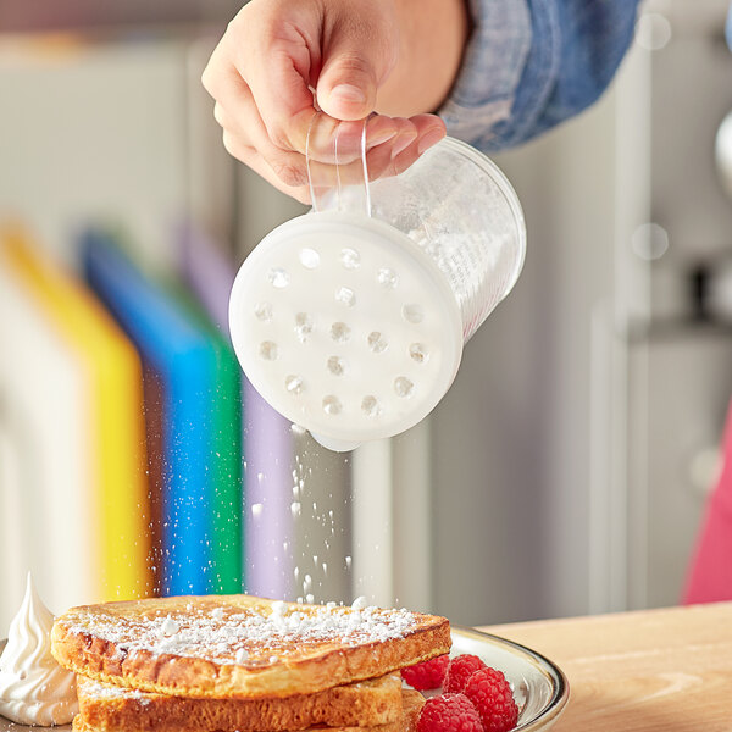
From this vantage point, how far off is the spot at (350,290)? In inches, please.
24

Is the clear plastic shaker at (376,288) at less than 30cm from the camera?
no

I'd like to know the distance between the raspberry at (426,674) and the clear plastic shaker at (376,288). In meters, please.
0.16

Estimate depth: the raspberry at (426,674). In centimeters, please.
68

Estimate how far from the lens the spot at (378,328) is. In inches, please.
24

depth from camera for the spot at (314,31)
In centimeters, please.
68

